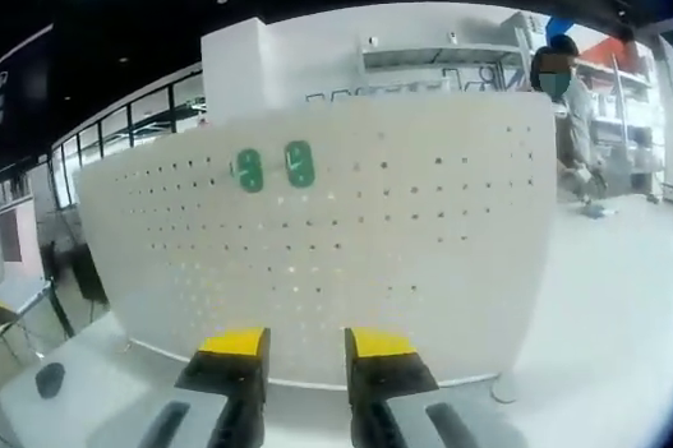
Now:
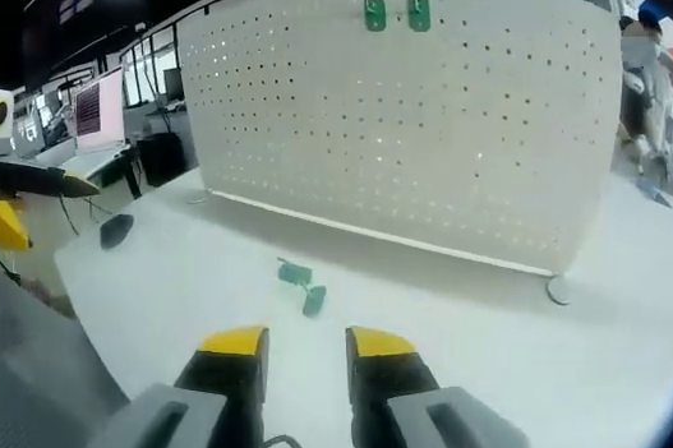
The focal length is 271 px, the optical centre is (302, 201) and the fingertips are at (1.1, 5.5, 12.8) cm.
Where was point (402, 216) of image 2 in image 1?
[333, 345]
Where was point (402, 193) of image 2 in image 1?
[329, 321]
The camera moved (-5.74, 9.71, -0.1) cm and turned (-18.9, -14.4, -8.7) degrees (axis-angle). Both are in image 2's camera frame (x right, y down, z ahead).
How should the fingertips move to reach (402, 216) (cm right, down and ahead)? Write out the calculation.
In image 1: (333, 345)
Lens distortion: too large to triangulate
Estimated depth: about 36.0 cm
Right of the camera: about 14.0 cm
Down from the camera: about 2.1 cm
Offset = (right, down, depth) - fingertips = (14.0, 2.1, 36.0) - (1.1, 5.5, 12.8) = (12.9, -3.4, 23.2) cm
Between the fingers? no
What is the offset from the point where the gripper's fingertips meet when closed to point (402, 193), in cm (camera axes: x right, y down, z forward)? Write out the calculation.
In image 1: (329, 321)
Lens distortion: too large to triangulate
Estimated depth: about 34.5 cm
Right of the camera: about 13.4 cm
Down from the camera: about -1.1 cm
Offset = (right, down, depth) - fingertips = (13.4, -1.1, 34.5) - (1.1, 5.5, 12.8) = (12.3, -6.6, 21.7) cm
Between the fingers? no
